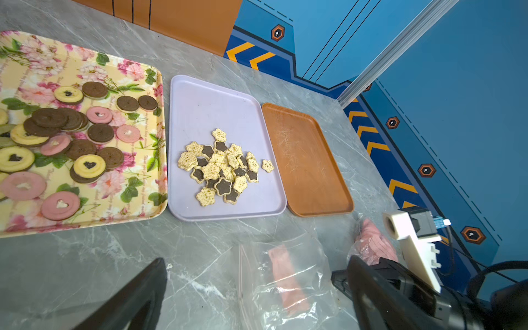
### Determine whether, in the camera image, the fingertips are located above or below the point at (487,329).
above

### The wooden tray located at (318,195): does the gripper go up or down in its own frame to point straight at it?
down

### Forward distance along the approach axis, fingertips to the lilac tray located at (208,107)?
~36.1 centimetres

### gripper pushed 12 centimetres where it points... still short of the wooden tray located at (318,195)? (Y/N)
Y

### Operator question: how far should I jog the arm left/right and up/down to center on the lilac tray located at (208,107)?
11.3 centimetres to the left; 0.3 centimetres up

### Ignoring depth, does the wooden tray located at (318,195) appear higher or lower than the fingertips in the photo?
higher

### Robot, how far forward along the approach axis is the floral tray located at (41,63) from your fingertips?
~25.6 centimetres

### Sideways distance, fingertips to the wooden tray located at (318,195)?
14.4 centimetres to the right

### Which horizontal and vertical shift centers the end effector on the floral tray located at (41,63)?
33.4 centimetres to the left; 8.6 centimetres up

